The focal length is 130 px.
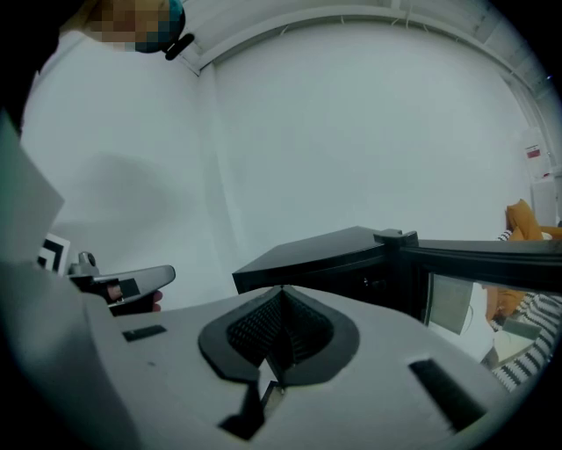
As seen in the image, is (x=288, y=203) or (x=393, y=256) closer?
(x=393, y=256)

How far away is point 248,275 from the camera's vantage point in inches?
11.61

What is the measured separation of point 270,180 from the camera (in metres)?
0.611

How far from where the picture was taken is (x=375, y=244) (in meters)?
0.223

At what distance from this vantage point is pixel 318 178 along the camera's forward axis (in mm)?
549

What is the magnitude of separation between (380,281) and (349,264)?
8.6 cm

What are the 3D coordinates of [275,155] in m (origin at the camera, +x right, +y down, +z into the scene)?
(-0.031, -0.323, 0.598)

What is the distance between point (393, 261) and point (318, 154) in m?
0.512

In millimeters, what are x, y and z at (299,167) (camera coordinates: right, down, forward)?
(82, -247, 568)

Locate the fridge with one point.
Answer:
(324, 250)

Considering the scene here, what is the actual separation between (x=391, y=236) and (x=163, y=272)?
0.359 m

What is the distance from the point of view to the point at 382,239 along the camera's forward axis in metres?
0.214

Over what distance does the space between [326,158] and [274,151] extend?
247 millimetres

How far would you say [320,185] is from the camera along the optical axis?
547mm

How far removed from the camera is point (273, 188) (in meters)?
0.609

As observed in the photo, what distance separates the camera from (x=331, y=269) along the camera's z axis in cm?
23.9
